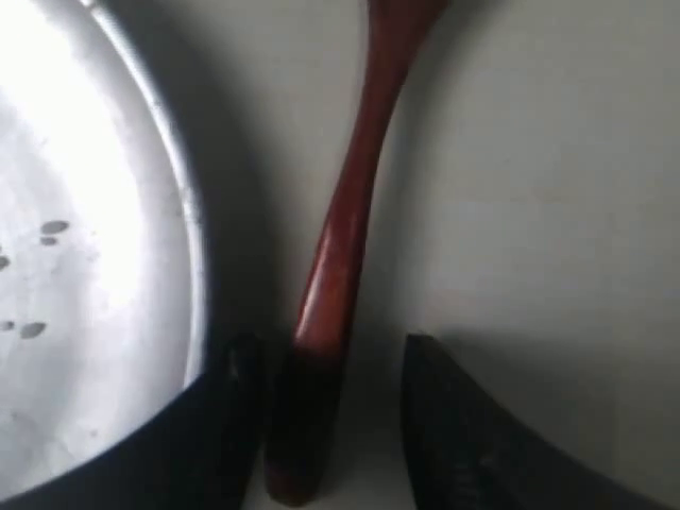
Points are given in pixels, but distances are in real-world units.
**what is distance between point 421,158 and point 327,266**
Roughly 4.0 cm

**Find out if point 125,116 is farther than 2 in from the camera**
Yes

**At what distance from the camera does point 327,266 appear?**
Roughly 11.3 cm

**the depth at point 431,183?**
Roughly 13.2 cm

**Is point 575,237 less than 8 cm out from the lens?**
No

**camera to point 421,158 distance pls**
Roughly 13.2 cm

